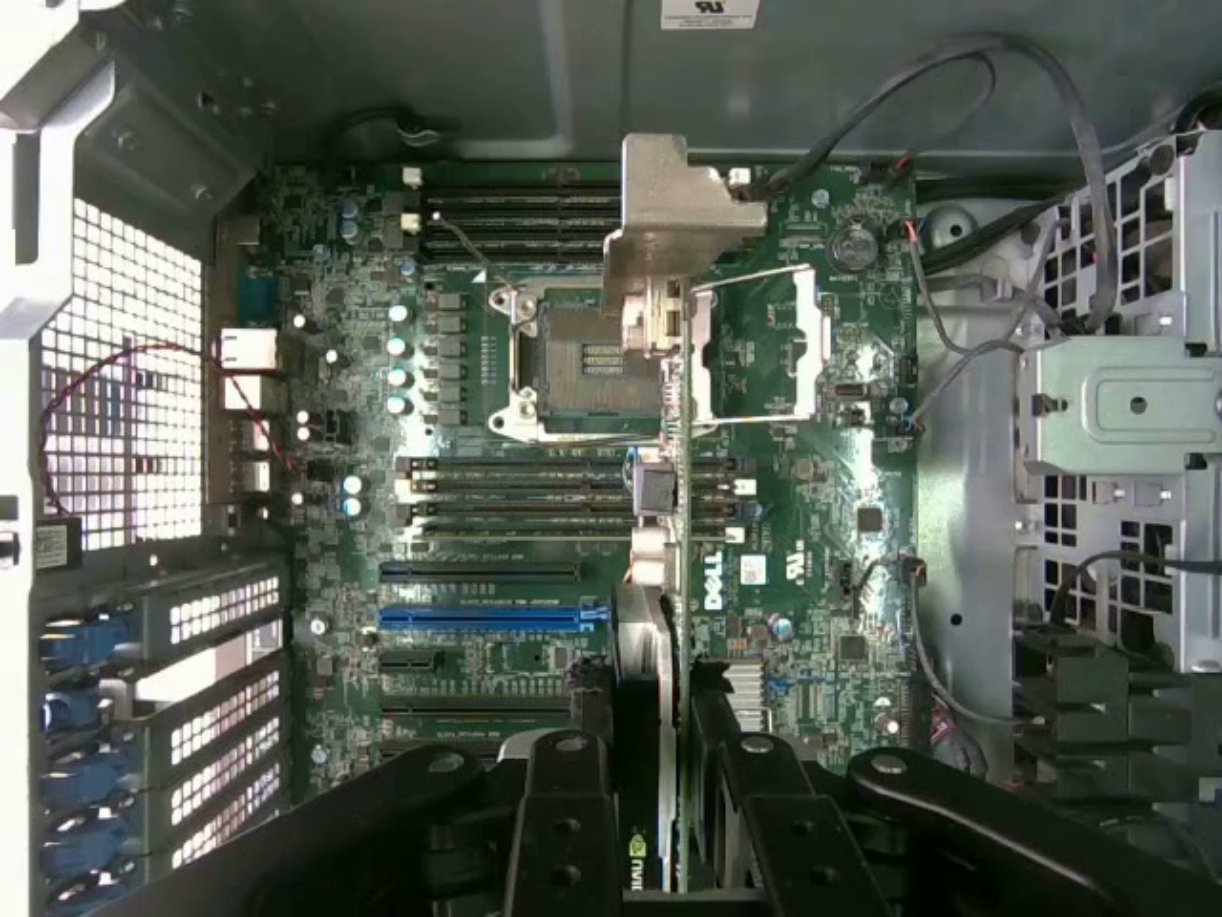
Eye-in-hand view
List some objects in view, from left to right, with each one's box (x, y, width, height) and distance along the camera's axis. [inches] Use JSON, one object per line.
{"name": "green motherboard", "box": [241, 162, 675, 637], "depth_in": 13.4}
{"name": "blue PCIe slot", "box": [378, 604, 231, 28], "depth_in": 13.1}
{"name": "black RAM slot", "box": [378, 648, 67, 26], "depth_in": 13.1}
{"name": "black RAM slot", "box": [380, 562, 200, 21], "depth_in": 13.1}
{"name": "black RAM slot", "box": [380, 695, 189, 25], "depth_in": 13.1}
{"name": "black RAM slot", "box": [412, 478, 212, 19], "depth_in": 13.2}
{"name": "black RAM slot", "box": [412, 501, 222, 19], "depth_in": 13.3}
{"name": "black RAM slot", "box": [424, 181, 197, 25], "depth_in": 13.3}
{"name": "black RAM slot", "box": [426, 224, 181, 22], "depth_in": 13.4}
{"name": "black RAM slot", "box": [447, 204, 172, 25], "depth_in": 13.4}
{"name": "black cable", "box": [915, 176, 166, 28], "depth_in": 14.0}
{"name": "black cable", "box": [922, 197, 142, 78], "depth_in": 13.9}
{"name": "black cable", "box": [1048, 550, 174, 75], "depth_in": 12.3}

